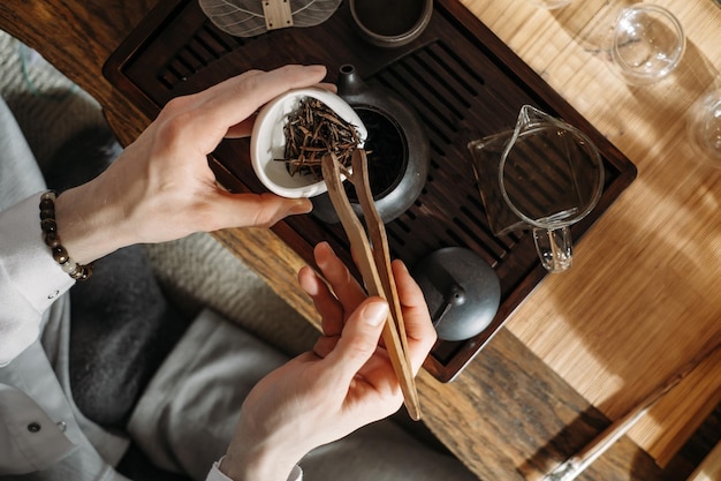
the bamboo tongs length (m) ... 0.15
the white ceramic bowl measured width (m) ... 0.06
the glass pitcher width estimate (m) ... 0.11
